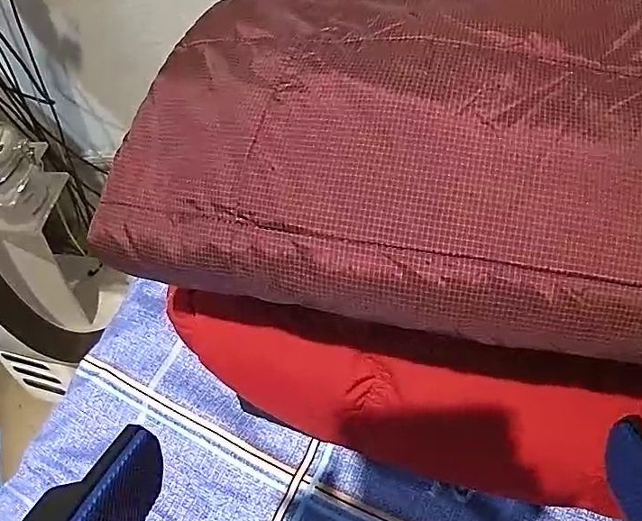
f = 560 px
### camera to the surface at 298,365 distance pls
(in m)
It's about 0.291 meters away.

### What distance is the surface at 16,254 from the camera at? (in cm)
Roughly 80.5 centimeters.

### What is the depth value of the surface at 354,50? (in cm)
Somewhere near 20.6 centimeters.

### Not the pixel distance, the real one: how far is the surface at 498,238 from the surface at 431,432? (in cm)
I get 14.8 centimeters.

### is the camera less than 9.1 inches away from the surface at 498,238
yes

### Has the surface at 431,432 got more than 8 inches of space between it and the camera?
yes

